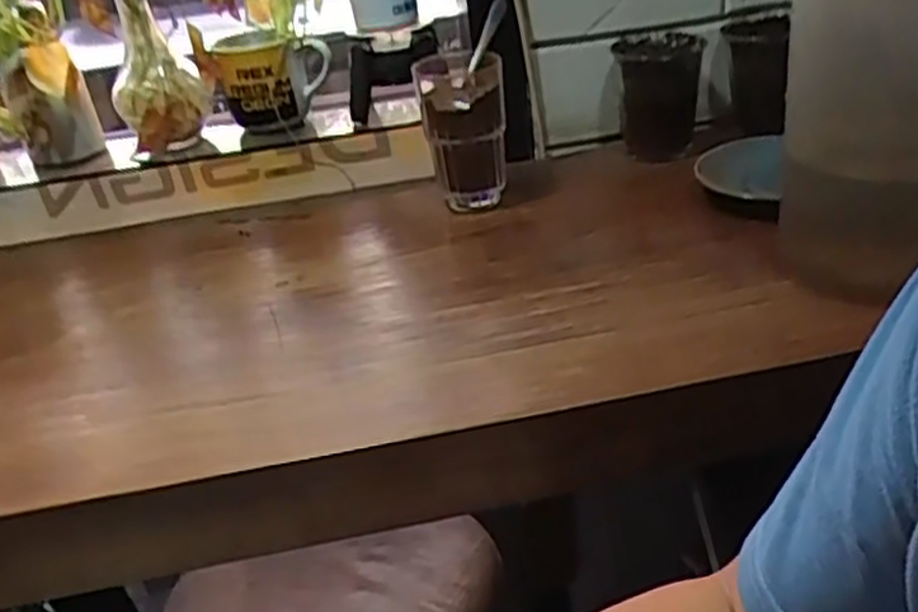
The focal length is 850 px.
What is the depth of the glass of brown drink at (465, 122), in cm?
75.9
